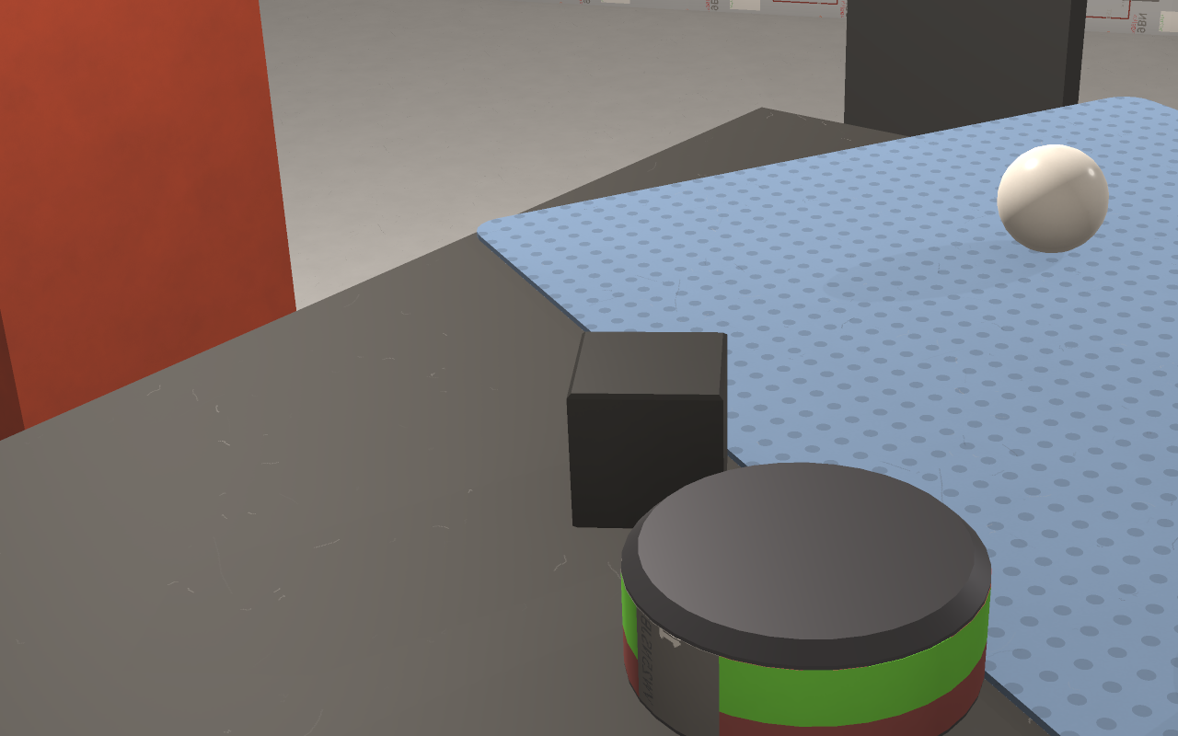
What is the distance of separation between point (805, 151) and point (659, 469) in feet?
1.075

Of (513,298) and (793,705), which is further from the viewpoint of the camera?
(513,298)

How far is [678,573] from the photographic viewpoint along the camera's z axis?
38.7 cm

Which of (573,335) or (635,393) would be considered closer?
(635,393)

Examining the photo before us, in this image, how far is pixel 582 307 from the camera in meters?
0.609

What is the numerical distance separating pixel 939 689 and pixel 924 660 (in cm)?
1.1

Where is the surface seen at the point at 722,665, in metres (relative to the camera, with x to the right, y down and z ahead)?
(0.029, 0.064, 0.367)

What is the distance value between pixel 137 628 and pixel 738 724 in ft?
0.539

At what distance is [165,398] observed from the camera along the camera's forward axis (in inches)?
22.10

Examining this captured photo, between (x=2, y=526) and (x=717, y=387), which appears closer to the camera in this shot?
(x=717, y=387)

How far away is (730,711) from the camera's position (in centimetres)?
37.1

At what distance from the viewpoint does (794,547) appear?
0.395m

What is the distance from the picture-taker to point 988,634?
421 mm

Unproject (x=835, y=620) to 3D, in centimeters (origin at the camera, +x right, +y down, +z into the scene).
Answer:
(5.3, 5.4, 36.8)

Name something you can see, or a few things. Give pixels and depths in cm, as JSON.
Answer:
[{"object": "ball", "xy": [1053, 199], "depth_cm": 61.4}]

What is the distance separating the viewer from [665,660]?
14.92 inches

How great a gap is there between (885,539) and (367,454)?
18.5 cm

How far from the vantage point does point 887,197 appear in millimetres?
698
